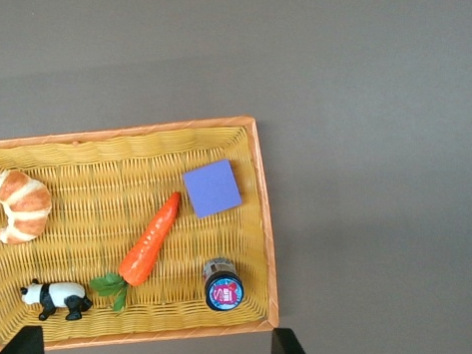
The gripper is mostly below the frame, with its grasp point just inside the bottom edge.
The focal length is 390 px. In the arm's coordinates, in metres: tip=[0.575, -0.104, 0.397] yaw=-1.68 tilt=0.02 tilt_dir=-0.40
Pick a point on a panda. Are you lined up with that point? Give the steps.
Panda: pixel (66, 294)
Going straight down, the gripper lands at: (173, 230)
Error right in the image ≈ -0.150 m
Error up in the image ≈ -0.085 m
Image right, in the arm's axes = (cos(yaw), sin(yaw)) = (cos(-1.68), sin(-1.68)) = (-0.109, -0.994)
Image up, in the arm's axes = (-sin(yaw), cos(yaw)) = (0.994, -0.109)
Move = error right × image right + error up × image up = -0.150 × (-0.109, -0.994) + (-0.085) × (0.994, -0.109) = (-0.068, 0.158) m
Goal = tip + move = (0.575, -0.104) + (-0.068, 0.158) = (0.507, 0.054) m
Distance to move = √((-0.068)² + 0.158²) = 0.172 m
Lined up (within 0.02 m)? 0.172 ≥ 0.02, so no
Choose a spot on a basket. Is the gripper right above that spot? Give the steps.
Basket: pixel (109, 179)
Going straight down, the gripper lands at: (173, 230)
Error right in the image ≈ -0.090 m
Error up in the image ≈ 0.074 m
Image right, in the arm's axes = (cos(yaw), sin(yaw)) = (cos(-1.68), sin(-1.68)) = (-0.109, -0.994)
Image up, in the arm's axes = (-sin(yaw), cos(yaw)) = (0.994, -0.109)
Move = error right × image right + error up × image up = -0.090 × (-0.109, -0.994) + 0.074 × (0.994, -0.109) = (0.083, 0.081) m
Goal = tip + move = (0.575, -0.104) + (0.083, 0.081) = (0.658, -0.023) m
Distance to move = √(0.083² + 0.081²) = 0.116 m
Lined up (within 0.02 m)? 0.116 ≥ 0.02, so no
